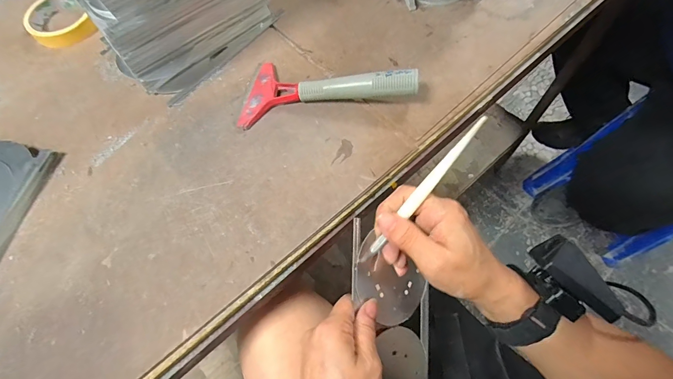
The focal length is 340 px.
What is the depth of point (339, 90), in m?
0.387
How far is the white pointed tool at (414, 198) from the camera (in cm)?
27.0
